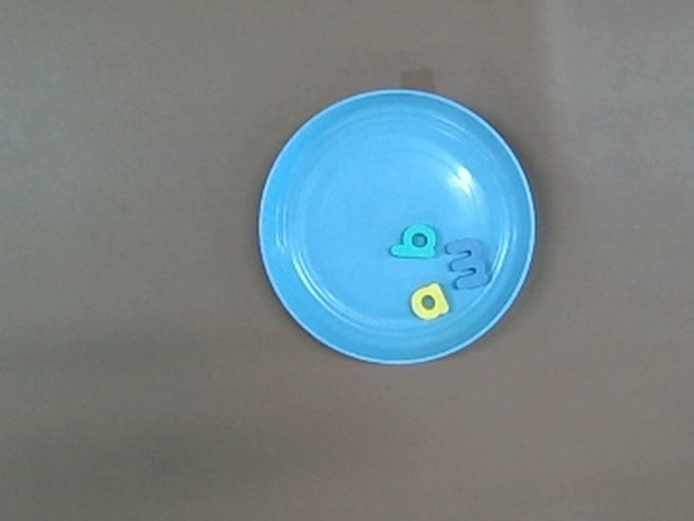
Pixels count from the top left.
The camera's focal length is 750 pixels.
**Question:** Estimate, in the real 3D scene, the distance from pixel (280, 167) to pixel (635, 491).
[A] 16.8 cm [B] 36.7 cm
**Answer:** [B] 36.7 cm

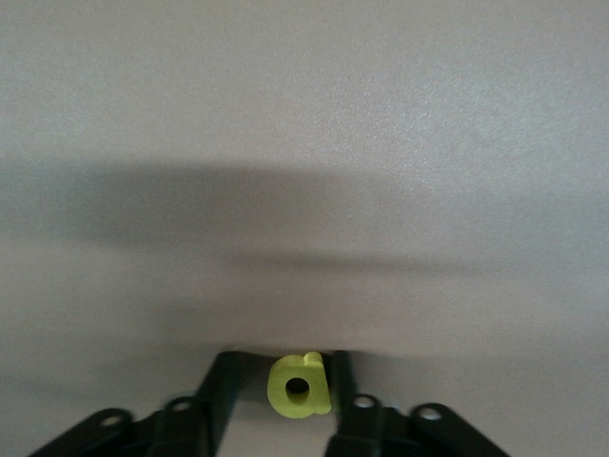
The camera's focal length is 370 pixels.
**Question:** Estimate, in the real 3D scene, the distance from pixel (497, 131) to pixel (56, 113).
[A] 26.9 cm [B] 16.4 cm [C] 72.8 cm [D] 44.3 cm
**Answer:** [B] 16.4 cm

